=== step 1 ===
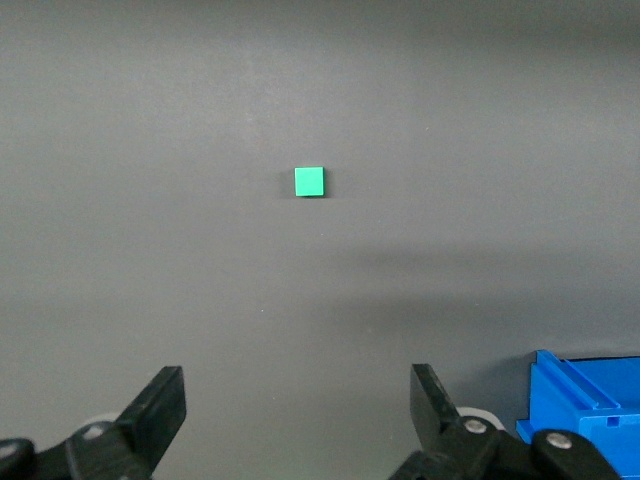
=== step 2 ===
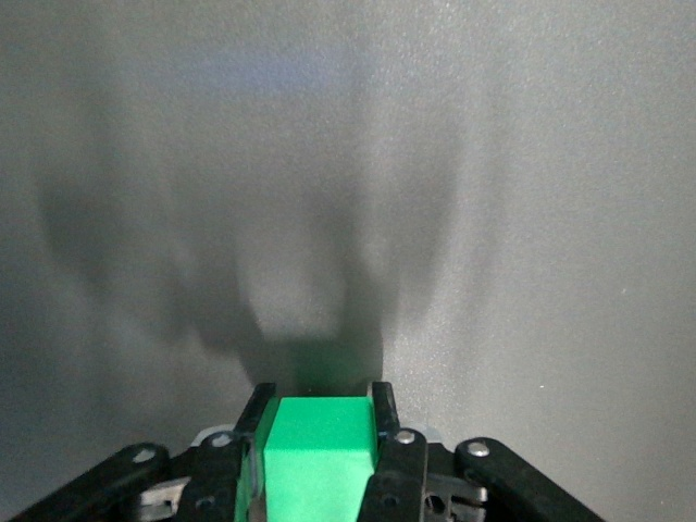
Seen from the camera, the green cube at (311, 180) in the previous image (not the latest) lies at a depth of 495 millimetres.
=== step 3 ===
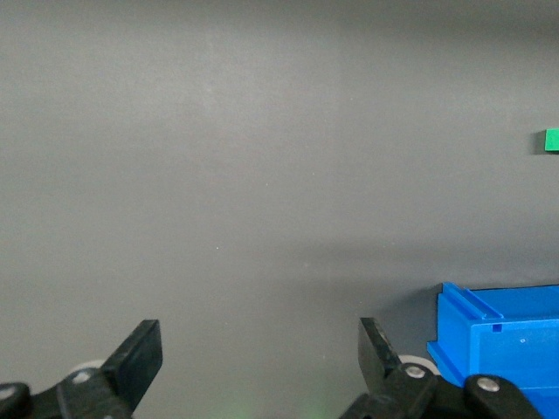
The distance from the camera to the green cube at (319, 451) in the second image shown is 118 millimetres.
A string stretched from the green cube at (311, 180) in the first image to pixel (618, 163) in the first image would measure 406 millimetres.
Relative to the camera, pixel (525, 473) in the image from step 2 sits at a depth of 100 millimetres.
